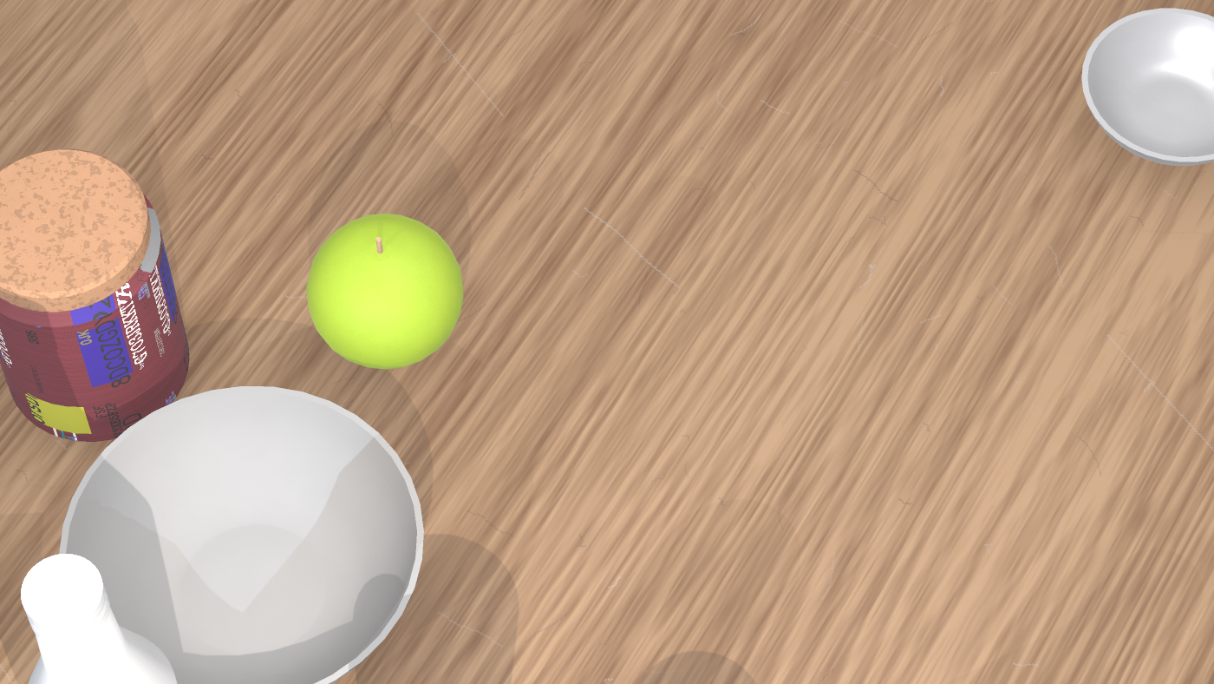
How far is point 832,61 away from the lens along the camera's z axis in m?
1.47

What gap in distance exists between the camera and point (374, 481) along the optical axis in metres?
1.30

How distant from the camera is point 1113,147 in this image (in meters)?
1.44

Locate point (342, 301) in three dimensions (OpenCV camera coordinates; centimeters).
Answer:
(-12.2, -1.9, 132.3)

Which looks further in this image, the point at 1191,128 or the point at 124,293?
the point at 1191,128

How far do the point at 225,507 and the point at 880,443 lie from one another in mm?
307

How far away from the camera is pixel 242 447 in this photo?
4.338ft

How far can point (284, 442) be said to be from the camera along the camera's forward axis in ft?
4.33

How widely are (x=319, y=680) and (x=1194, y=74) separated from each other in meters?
0.55

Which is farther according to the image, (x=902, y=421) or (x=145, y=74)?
(x=145, y=74)

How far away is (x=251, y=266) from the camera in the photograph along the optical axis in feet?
4.60

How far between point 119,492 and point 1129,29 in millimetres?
556

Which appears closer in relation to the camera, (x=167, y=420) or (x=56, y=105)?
(x=167, y=420)

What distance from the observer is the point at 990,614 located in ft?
4.27

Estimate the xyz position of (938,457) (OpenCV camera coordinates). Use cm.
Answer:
(15.6, 5.4, 134.5)

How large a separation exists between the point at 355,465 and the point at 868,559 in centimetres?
23.9

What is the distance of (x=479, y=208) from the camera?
1.42 metres
